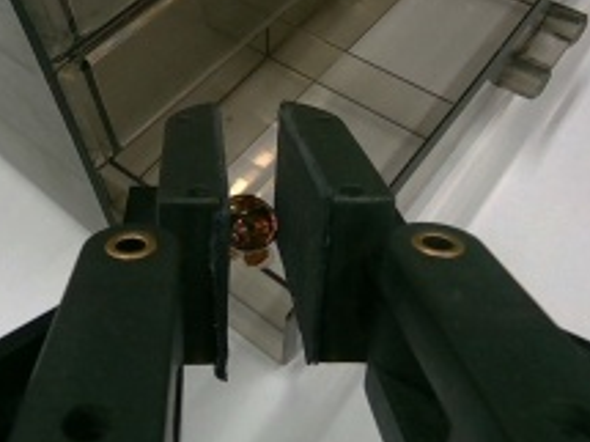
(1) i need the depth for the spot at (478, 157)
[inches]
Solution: About 7.0 in.
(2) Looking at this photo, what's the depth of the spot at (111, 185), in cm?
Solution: Somewhere near 13.3 cm.
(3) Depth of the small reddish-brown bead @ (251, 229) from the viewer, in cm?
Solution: I'd estimate 9.5 cm.
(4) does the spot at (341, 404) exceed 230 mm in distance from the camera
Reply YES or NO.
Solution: NO
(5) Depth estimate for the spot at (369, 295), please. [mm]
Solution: Its depth is about 74 mm.
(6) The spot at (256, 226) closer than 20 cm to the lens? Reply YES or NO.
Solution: YES
